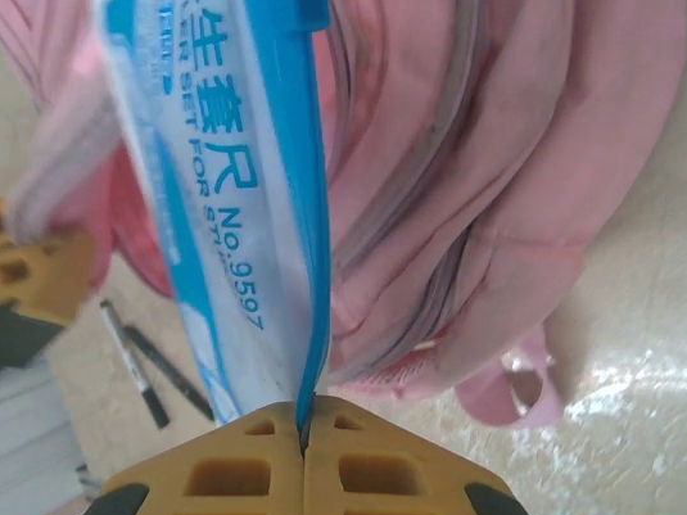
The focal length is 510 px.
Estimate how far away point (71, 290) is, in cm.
19.7
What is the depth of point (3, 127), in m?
0.610
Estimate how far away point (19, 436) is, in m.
0.741
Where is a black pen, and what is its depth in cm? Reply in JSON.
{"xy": [159, 415], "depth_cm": 49.5}
